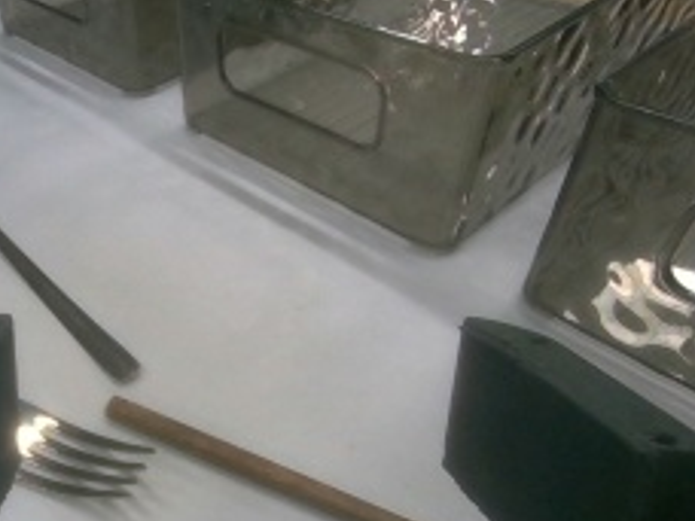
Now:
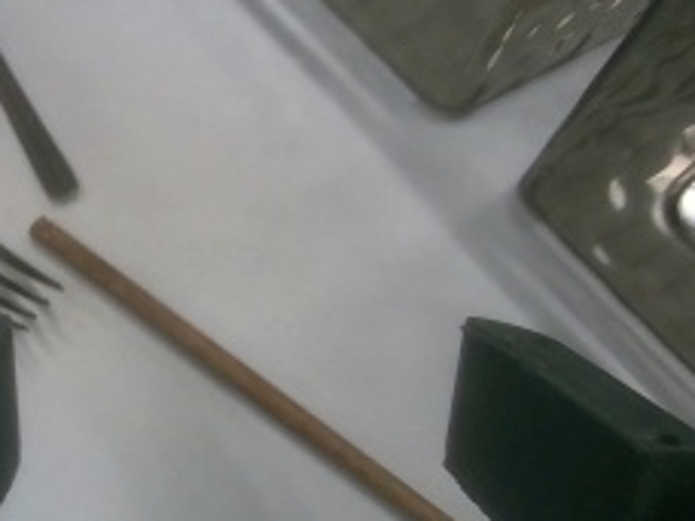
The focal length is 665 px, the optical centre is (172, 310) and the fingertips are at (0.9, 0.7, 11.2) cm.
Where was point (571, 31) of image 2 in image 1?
[514, 171]
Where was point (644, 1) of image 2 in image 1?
[578, 128]
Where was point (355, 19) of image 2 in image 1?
[337, 194]
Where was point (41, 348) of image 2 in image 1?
[139, 515]
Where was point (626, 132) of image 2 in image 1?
[602, 225]
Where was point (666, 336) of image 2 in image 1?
out of view
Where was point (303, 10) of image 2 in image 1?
[291, 195]
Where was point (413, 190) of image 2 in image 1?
[434, 315]
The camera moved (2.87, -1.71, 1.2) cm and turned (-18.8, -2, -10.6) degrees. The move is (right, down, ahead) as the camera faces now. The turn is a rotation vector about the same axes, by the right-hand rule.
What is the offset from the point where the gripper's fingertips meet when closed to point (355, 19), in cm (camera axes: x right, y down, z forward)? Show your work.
Match in image 1: (337, 194)
Lens distortion: small
With the camera's turn undone = (337, 194) rotated by (18.8, 2, 10.6) degrees = (425, -14)
Disparity in x = 425 − 355 = 70 px
Pixels from centre = 425 − 172 = 253 px
Depth = (focal length × move right − pixels from centre × move ahead) ÷ disparity = (665 × 2.87 − 253 × 1.2) ÷ 70 = (1908.55 − 303.6) ÷ 70 = 1604.95 ÷ 70 = 22.9 cm
Right of the camera ≈ 6.4 cm
Down from the camera ≈ -10.2 cm
From the fingertips = (right, down, depth) − fingertips = (6.4, -10.2, 22.9) − (0.9, 0.7, 11.2) = (5.5, -10.9, 11.7) cm
Between the fingers? no
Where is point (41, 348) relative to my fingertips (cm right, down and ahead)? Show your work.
Match in image 1: (139, 515)
Lens distortion: small
With the camera's turn undone = (139, 515) rotated by (18.8, 2, 10.6) degrees = (147, 285)
Disparity in x = 147 − 41 = 106 px
Pixels from centre = 147 − 172 = -25 px
Depth = (focal length × move right − pixels from centre × move ahead) ÷ disparity = (665 × 2.87 − (-25) × 1.2) ÷ 106 = (1908.55 − (-30)) ÷ 106 = 1938.55 ÷ 106 = 18.3 cm
Right of the camera = (x − centre x) × depth ÷ focal length = (41 − 172) × 18.3 ÷ 665 = -3.6 cm
Down from the camera = (y − centre y) × depth ÷ focal length = (348 − 310) × 18.3 ÷ 665 = 1.0 cm
From the fingertips = (right, down, depth) − fingertips = (-3.6, 1.0, 18.3) − (0.9, 0.7, 11.2) = (-4.5, 0.3, 7.1) cm
Between the fingers? no
